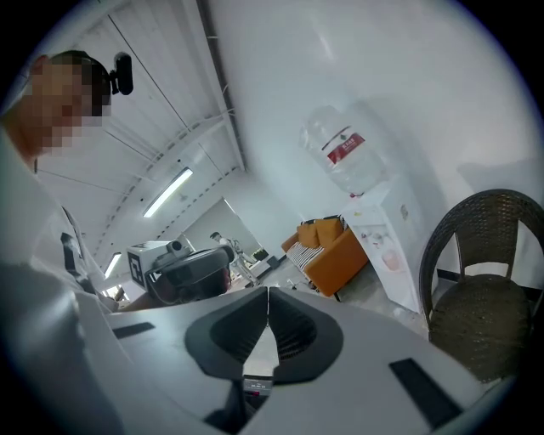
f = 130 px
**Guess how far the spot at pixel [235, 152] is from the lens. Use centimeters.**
I'd estimate 260.1 cm.

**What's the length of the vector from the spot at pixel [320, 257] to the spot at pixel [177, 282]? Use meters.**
Looks like 1.112 m.

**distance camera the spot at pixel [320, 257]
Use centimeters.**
107.1 cm from the camera.

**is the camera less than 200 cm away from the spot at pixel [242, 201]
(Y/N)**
N

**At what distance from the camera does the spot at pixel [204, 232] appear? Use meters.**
3.312 m or so.

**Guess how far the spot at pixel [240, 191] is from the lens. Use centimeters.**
The spot at pixel [240, 191] sits about 335.9 cm away.

